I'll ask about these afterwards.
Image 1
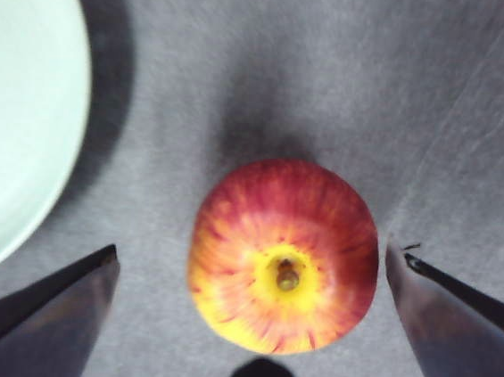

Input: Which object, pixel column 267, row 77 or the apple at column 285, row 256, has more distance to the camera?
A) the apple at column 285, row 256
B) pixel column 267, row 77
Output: B)
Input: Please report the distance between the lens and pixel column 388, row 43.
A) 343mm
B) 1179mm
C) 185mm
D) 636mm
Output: C)
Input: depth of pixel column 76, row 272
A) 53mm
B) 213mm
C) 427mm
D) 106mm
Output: D)
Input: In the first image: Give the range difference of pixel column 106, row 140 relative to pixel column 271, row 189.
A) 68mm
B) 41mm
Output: A)
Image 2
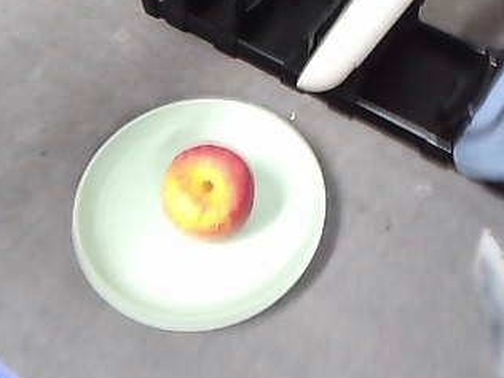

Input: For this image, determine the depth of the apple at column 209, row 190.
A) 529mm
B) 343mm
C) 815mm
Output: A)
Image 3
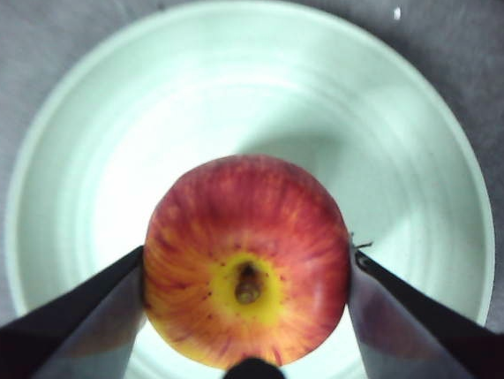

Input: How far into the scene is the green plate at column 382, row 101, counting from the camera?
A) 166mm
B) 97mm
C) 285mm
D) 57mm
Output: A)
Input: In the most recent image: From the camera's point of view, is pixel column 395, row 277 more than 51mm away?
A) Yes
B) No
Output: A)
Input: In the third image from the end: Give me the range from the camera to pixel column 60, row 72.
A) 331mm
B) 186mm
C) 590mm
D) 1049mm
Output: B)
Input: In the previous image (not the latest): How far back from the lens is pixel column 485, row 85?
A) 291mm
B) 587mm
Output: B)
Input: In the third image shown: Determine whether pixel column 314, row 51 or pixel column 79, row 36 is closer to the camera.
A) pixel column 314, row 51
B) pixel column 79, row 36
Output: A)
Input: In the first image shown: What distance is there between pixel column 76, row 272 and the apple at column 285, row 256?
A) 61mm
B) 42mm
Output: A)
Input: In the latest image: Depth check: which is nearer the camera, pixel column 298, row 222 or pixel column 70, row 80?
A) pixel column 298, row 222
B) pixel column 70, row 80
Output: A)
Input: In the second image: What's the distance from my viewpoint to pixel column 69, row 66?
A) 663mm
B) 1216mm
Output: A)
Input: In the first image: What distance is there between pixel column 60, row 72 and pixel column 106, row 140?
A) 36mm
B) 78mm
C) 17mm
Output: A)
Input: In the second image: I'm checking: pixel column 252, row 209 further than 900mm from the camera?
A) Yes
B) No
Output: B)
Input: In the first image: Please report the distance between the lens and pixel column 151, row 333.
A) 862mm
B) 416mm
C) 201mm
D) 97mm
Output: C)
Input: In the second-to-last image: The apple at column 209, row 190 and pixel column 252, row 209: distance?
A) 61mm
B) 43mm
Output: A)
